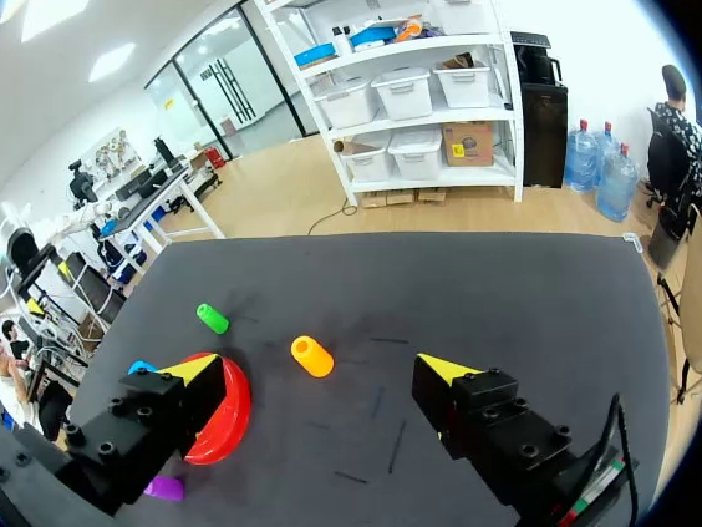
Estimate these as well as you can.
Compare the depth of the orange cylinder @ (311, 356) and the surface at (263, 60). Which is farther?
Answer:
Probably the surface at (263, 60).
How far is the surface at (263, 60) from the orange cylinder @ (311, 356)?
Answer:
I'd say 3660 mm.
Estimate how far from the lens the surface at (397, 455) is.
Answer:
It's about 205 mm away.
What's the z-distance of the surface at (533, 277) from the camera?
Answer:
Approximately 285 mm.
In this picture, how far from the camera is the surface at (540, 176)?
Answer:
1226 mm, roughly.
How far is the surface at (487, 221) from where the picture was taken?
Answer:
1275 mm from the camera.
